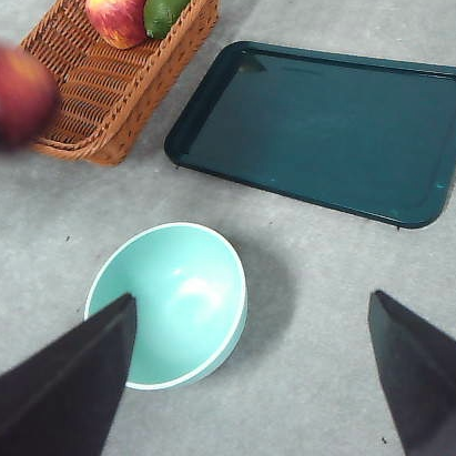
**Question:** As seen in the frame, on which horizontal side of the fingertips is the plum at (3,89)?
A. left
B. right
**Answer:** A. left

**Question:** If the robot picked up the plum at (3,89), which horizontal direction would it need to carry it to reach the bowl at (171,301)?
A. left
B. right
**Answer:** B. right

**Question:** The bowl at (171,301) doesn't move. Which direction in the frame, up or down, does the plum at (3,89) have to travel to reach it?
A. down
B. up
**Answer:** A. down

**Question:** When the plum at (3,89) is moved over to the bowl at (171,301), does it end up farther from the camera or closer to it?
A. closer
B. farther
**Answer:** B. farther

